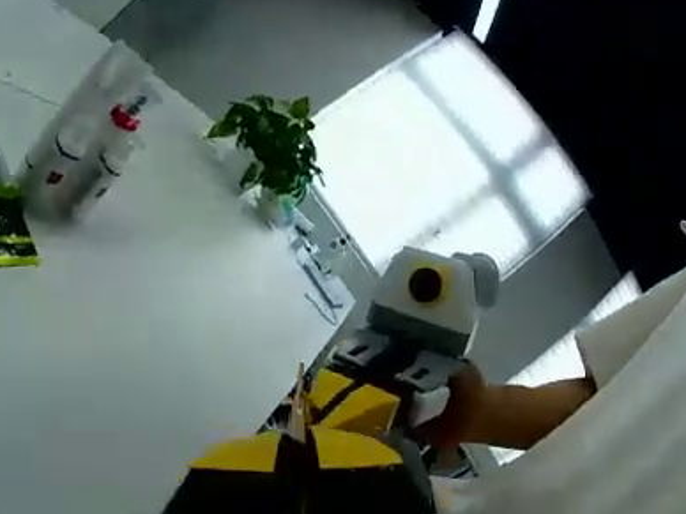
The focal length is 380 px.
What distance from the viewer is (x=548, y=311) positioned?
2.50m

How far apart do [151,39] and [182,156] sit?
268.5 centimetres

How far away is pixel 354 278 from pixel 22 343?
93.70 inches

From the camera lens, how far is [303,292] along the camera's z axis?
1136mm

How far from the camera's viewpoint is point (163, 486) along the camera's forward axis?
0.780ft

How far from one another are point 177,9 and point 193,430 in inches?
138.51

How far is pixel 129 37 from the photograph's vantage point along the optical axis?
2551 millimetres

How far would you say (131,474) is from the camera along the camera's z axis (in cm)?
21.8

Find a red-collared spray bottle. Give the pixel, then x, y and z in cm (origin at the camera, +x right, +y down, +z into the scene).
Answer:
(106, 151), at (-23.6, -11.0, 31.2)

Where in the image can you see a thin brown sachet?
(299, 415)

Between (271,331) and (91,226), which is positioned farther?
(271,331)

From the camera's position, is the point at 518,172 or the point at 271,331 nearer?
the point at 271,331

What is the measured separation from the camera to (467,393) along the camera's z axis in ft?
0.86

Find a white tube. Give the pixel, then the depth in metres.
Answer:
(83, 119), 0.260 metres

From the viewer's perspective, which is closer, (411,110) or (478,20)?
(478,20)

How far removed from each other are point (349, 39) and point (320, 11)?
0.37m

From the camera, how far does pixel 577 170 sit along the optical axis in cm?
250.8

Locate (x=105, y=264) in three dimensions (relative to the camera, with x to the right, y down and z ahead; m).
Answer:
(-0.263, 0.008, 0.354)

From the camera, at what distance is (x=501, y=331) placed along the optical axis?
8.294ft

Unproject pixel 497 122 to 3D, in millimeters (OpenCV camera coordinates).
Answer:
(1203, -1010, 2546)

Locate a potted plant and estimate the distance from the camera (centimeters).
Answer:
[274, 147], 110.2 centimeters
